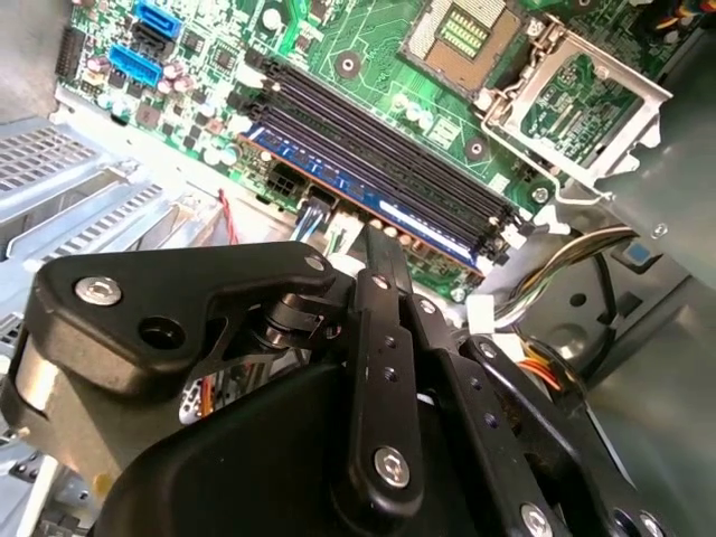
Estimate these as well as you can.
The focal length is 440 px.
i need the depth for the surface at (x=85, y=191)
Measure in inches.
Roughly 7.8 in.
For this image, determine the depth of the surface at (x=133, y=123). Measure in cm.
Roughly 22.4 cm.
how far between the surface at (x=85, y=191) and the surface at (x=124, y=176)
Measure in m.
Roughly 0.029 m.
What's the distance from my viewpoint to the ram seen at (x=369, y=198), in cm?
Roughly 22.0 cm.
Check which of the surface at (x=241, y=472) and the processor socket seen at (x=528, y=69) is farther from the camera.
The processor socket seen at (x=528, y=69).
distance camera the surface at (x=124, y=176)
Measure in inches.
Roughly 8.8 in.
